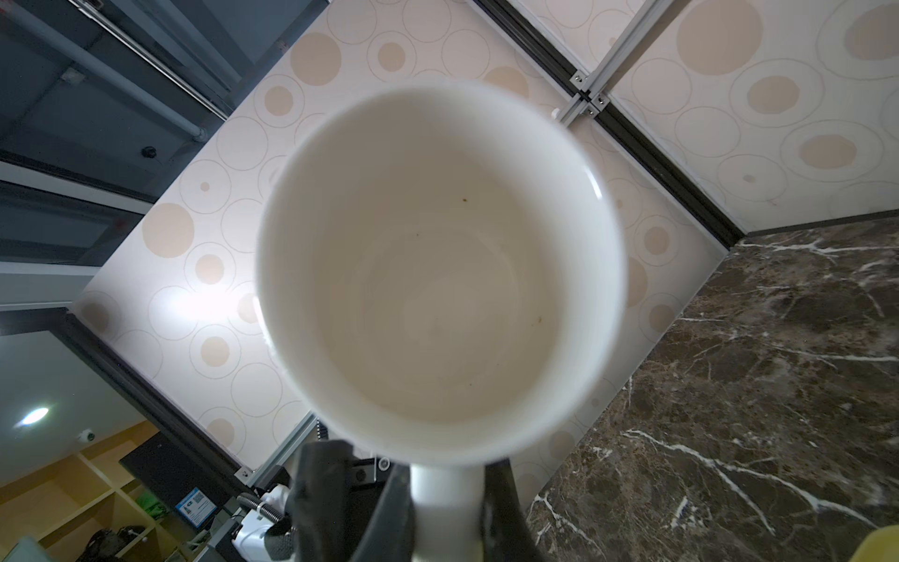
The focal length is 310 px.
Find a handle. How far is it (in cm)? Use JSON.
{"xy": [447, 488], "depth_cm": 6.9}
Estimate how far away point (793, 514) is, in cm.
30.5
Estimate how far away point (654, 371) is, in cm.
57.3
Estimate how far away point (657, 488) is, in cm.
42.7
